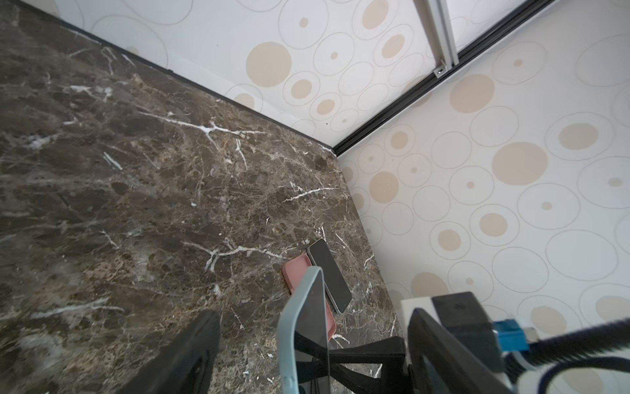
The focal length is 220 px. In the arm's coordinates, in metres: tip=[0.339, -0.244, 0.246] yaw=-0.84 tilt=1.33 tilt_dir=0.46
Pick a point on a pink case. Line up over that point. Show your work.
Pink case: pixel (294, 268)
Going straight down, the gripper lands at: (137, 372)
Error right in the image ≈ 0.186 m
Error up in the image ≈ 0.161 m
Image right, in the arm's axes = (cos(yaw), sin(yaw)) = (cos(-0.84), sin(-0.84)) = (0.667, -0.745)
Image up, in the arm's axes = (-sin(yaw), cos(yaw)) = (0.745, 0.667)
Move = error right × image right + error up × image up = 0.186 × (0.667, -0.745) + 0.161 × (0.745, 0.667) = (0.244, -0.031) m
Goal = tip + move = (0.339, -0.244) + (0.244, -0.031) = (0.583, -0.275) m
Length of the move = √(0.244² + (-0.031)²) = 0.246 m
Lined up before moving (within 0.02 m)? 0.246 ≥ 0.02, so no
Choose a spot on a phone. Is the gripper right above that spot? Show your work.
Phone: pixel (318, 252)
Going straight down, the gripper lands at: (137, 372)
Error right in the image ≈ 0.253 m
Error up in the image ≈ 0.219 m
Image right, in the arm's axes = (cos(yaw), sin(yaw)) = (cos(-0.84), sin(-0.84)) = (0.667, -0.745)
Image up, in the arm's axes = (-sin(yaw), cos(yaw)) = (0.745, 0.667)
Move = error right × image right + error up × image up = 0.253 × (0.667, -0.745) + 0.219 × (0.745, 0.667) = (0.332, -0.042) m
Goal = tip + move = (0.339, -0.244) + (0.332, -0.042) = (0.671, -0.286) m
Length of the move = √(0.332² + (-0.042)²) = 0.335 m
Lined up (within 0.02 m)? 0.335 ≥ 0.02, so no
